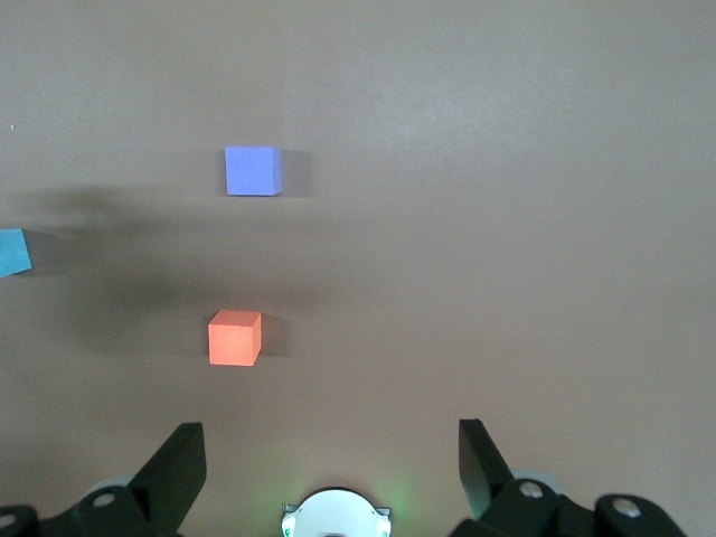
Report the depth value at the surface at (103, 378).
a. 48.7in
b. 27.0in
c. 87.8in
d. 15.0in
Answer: b
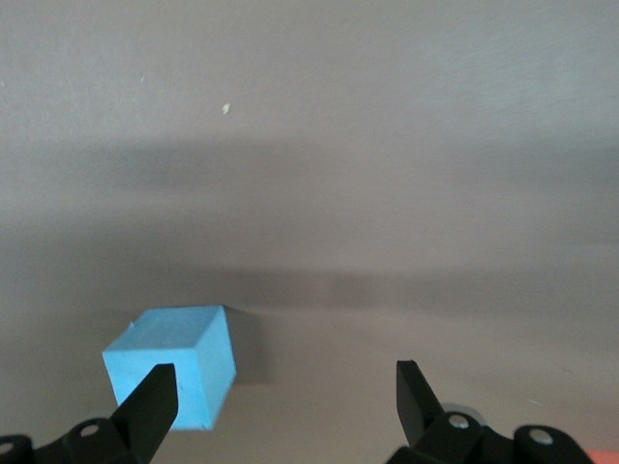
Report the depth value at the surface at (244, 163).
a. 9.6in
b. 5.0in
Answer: a
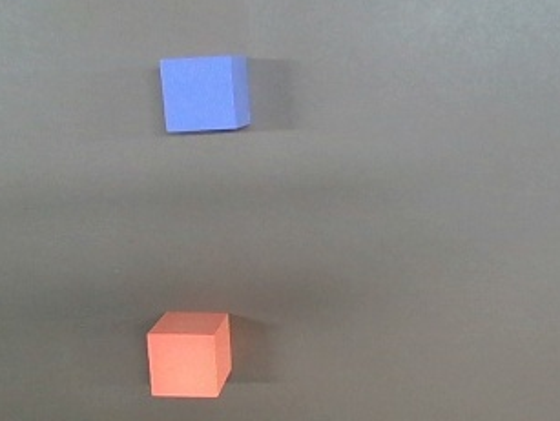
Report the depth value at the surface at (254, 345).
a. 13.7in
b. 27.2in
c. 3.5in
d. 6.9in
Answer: b
